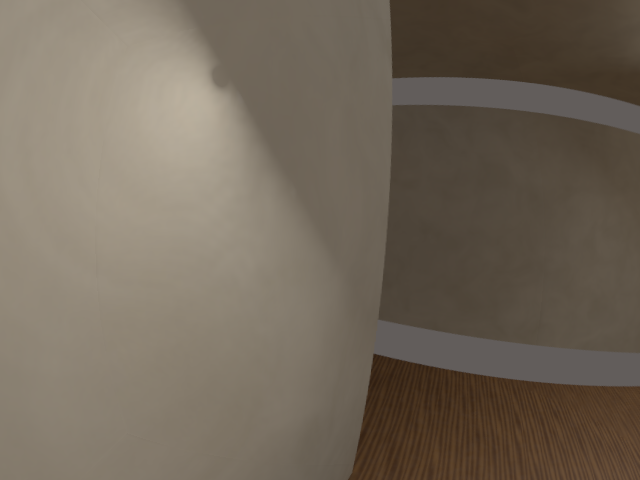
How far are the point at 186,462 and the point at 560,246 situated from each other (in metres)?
3.444

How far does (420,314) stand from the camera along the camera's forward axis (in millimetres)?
3173

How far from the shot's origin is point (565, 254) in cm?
229.0

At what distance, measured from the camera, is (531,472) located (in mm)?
995

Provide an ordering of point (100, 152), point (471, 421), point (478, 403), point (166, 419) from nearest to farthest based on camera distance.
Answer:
point (100, 152)
point (166, 419)
point (471, 421)
point (478, 403)

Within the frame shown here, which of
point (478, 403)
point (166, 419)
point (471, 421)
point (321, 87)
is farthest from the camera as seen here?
point (478, 403)

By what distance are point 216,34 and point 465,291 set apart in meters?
3.270

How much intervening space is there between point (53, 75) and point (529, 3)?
2.331m

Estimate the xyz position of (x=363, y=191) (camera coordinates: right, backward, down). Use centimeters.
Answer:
(11.6, -75.0, -13.0)

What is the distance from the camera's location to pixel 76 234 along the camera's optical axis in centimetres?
17.2

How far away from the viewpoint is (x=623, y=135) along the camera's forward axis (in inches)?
67.50

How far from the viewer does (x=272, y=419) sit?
1.532 ft

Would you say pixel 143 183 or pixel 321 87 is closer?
pixel 143 183

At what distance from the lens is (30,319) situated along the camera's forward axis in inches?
5.26

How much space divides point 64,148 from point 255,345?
0.359m

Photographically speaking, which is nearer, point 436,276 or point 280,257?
point 280,257

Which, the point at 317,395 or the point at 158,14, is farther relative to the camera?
the point at 317,395

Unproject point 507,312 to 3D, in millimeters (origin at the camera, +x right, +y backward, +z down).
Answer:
(2113, -2675, 817)

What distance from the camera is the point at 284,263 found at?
0.455 meters

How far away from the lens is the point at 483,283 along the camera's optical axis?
9.141 feet

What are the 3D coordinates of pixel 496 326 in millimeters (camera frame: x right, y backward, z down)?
(2025, -2748, 992)

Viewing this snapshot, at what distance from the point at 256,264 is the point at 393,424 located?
74.43 inches

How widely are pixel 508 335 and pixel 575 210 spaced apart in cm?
160.1
